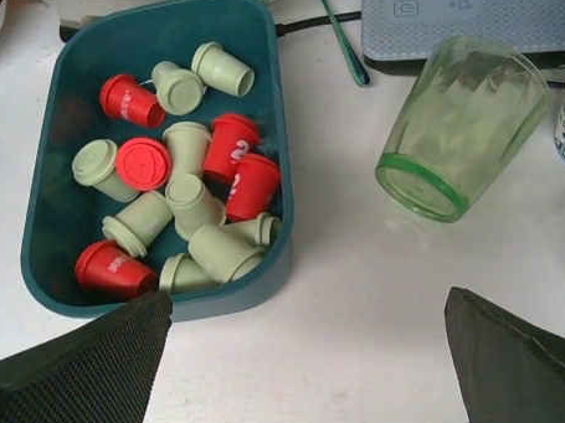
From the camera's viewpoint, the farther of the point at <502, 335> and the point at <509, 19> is the point at <509, 19>.
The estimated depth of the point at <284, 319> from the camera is 30.6 cm.
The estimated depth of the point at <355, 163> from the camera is 35.6 cm.
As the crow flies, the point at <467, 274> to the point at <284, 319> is 11.8 cm.
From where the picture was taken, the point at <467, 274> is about 29.8 cm away.
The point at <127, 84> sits 39.0 cm from the camera.
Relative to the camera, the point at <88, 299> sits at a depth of 31.6 cm.
